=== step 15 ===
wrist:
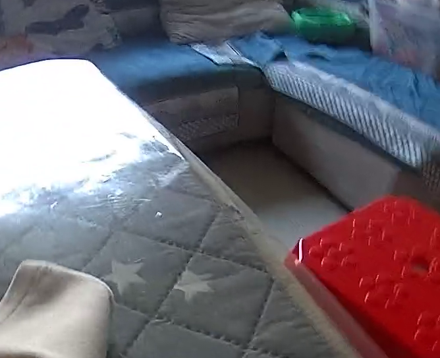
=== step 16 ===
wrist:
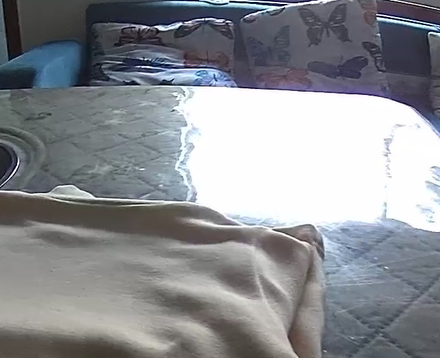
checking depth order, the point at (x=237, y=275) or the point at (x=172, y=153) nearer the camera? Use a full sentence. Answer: Measured from the camera, the closer of the point at (x=237, y=275) and the point at (x=172, y=153) is the point at (x=237, y=275).
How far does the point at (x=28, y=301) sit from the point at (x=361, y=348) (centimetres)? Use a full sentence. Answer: distance from the point at (x=361, y=348) to the point at (x=28, y=301) is roughly 17 centimeters
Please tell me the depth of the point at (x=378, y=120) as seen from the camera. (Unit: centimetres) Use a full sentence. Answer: As far as I can tell, the point at (x=378, y=120) is 62 centimeters from the camera.
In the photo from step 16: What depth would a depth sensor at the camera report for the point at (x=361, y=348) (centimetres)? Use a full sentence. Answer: The point at (x=361, y=348) has a depth from the camera of 23 centimeters.
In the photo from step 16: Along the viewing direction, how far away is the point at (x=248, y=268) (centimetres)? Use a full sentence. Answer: Along the camera's viewing axis, the point at (x=248, y=268) is 24 centimeters out.
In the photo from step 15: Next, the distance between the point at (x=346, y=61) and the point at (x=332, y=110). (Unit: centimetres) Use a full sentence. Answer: Measured in 3D, the distance from the point at (x=346, y=61) to the point at (x=332, y=110) is 36 centimeters.
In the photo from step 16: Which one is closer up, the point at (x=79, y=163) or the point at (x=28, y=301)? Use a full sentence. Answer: Of the point at (x=79, y=163) and the point at (x=28, y=301), the one in front from the camera's view is the point at (x=28, y=301).
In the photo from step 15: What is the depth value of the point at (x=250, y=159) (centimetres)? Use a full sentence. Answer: Measured from the camera, the point at (x=250, y=159) is 183 centimeters away.
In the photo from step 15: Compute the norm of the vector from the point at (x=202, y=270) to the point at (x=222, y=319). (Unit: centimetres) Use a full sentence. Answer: Measured in 3D, the distance from the point at (x=202, y=270) to the point at (x=222, y=319) is 4 centimeters.
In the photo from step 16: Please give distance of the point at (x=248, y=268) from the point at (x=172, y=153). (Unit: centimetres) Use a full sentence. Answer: In the real scene, the point at (x=248, y=268) and the point at (x=172, y=153) are separated by 24 centimeters, point to point.
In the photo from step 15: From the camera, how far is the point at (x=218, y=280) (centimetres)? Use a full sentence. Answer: The distance from the camera to the point at (x=218, y=280) is 25 centimeters.
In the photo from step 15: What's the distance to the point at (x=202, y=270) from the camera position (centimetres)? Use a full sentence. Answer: As far as I can tell, the point at (x=202, y=270) is 26 centimeters from the camera.
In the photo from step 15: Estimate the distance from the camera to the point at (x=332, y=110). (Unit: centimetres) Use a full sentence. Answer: In camera coordinates, the point at (x=332, y=110) has a depth of 149 centimeters.
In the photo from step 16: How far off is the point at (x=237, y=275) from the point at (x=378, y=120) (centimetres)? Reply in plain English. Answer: Straight-line distance, the point at (x=378, y=120) to the point at (x=237, y=275): 45 centimeters.
